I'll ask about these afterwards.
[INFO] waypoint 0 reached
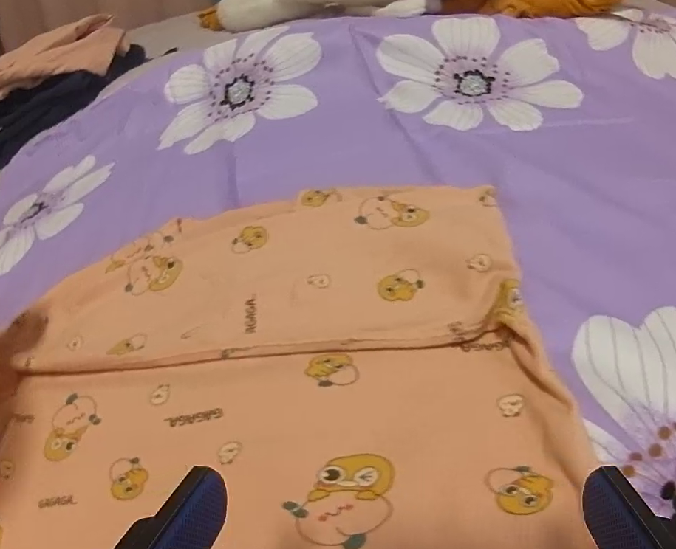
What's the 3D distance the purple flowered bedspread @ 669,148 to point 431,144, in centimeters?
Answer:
about 22.7 cm
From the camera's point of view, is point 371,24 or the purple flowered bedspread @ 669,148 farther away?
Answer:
point 371,24
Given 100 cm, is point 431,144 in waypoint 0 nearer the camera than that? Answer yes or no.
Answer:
yes
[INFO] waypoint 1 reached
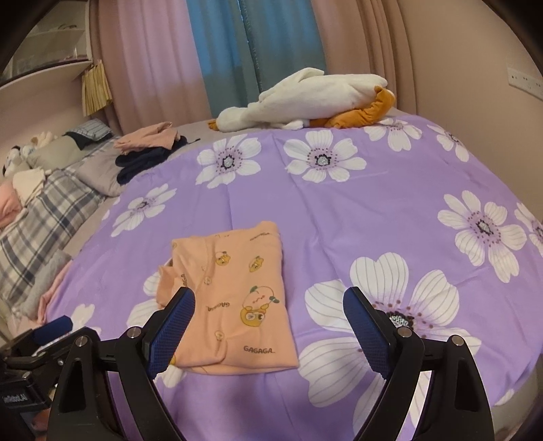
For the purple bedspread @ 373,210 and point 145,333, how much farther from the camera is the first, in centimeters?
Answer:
about 29.6 cm
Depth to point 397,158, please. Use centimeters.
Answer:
about 49.9 cm
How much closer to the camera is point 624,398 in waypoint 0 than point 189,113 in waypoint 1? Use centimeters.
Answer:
106.7 cm
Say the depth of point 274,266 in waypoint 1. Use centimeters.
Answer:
about 26.9 cm
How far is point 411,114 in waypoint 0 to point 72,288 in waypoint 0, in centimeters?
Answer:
about 35.3 cm
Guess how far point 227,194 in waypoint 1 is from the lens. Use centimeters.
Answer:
about 51.9 cm
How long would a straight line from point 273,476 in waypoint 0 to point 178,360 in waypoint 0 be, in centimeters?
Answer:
about 9.6 cm
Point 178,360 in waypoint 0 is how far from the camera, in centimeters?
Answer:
about 24.4 cm
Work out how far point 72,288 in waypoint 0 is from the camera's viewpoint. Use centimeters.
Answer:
about 34.0 cm
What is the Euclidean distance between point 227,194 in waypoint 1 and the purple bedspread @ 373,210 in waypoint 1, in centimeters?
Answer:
about 34.8 cm
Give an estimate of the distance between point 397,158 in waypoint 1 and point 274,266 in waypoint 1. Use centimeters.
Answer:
about 50.2 cm
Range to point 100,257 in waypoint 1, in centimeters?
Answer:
about 41.1 cm
